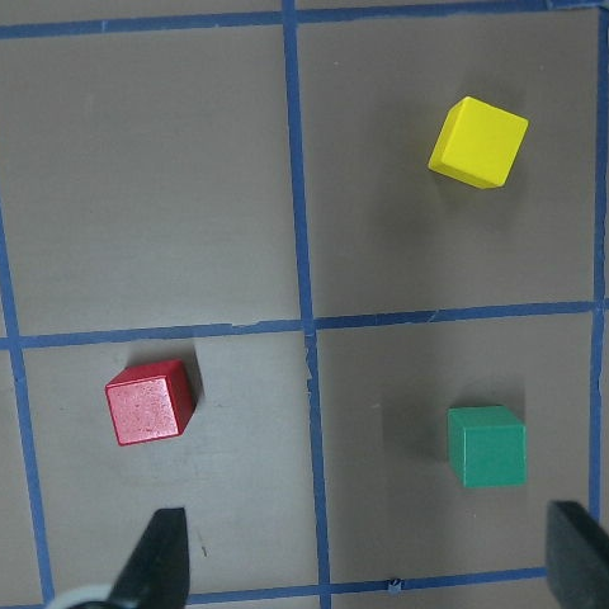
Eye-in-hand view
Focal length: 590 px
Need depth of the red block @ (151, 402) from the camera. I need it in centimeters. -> 44.0
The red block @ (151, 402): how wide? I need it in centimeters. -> 6.5
